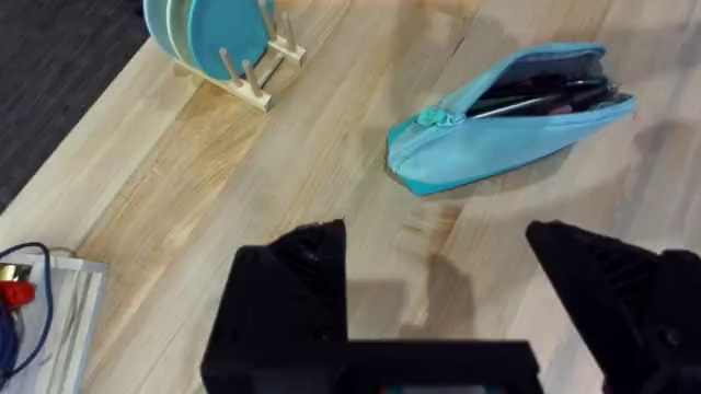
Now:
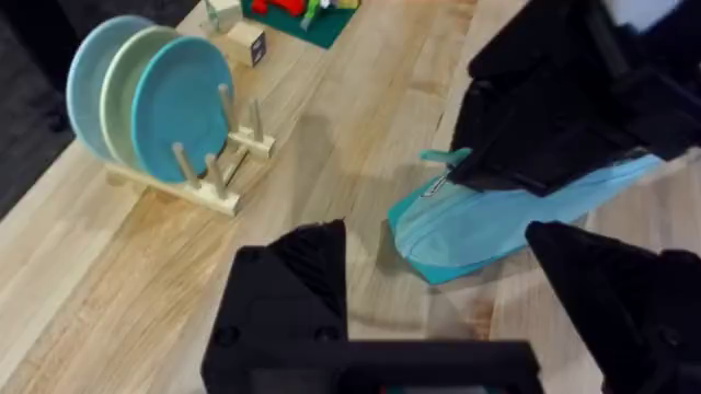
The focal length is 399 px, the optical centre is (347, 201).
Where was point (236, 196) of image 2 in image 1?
[268, 96]
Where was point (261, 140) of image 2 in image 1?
[294, 50]
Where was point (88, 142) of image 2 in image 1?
[158, 41]
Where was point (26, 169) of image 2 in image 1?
[116, 49]
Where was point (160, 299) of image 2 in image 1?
[207, 166]
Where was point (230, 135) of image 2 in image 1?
[269, 42]
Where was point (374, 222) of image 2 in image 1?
[380, 128]
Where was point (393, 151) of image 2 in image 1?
[408, 71]
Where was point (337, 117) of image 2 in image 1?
[365, 34]
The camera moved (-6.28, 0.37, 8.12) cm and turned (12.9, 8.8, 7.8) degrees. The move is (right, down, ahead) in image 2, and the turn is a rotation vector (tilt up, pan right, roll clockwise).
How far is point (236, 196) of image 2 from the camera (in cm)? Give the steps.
In image 1: (268, 96)
Lens distortion: small
With the camera's turn undone = (268, 96) rotated by (-12.9, -8.8, -7.8) degrees = (197, 201)
Shift in x = 197 - 236 = -39 px
Pixels from centre = 197 - 347 = -150 px
Depth = (focal length * move right - pixels from centre * move ahead) / shift = (399 * (-6.28) - (-150) * 8.12) / (-39) = (-2505.72 - (-1218)) / (-39) = -1287.72 / (-39) = 33.0 cm
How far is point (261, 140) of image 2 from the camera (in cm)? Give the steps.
In image 1: (294, 50)
Lens distortion: small
With the camera's turn undone = (294, 50) rotated by (-12.9, -8.8, -7.8) degrees = (221, 155)
Shift in x = 221 - 261 = -40 px
Pixels from centre = 221 - 347 = -126 px
Depth = (focal length * move right - pixels from centre * move ahead) / shift = (399 * (-6.28) - (-126) * 8.12) / (-40) = (-2505.72 - (-1023.12)) / (-40) = -1482.6 / (-40) = 37.1 cm
